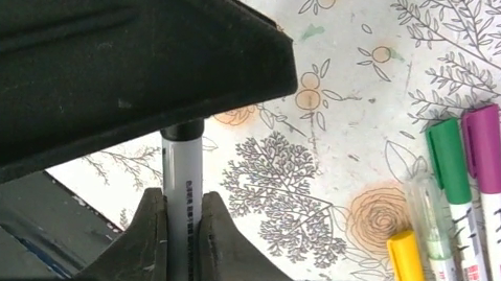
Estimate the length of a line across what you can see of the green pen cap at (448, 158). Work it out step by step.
Physical span ≈ 4.0 cm
Edge pixels: (440, 124), (459, 203)
Apparent span = √((459 − 440)² + (203 − 124)²) = 81 px
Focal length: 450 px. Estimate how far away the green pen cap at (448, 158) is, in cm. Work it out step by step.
Depth = focal length × physical span ÷ apparent span = 450 × 4.0 ÷ 81 = 22.2 cm
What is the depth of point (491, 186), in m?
0.209
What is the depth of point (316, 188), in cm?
25.0
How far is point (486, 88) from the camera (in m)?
0.210
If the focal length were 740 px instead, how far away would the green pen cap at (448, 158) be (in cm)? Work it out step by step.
Depth = focal length × physical span ÷ apparent span = 740 × 4.0 ÷ 81 = 36.5 cm
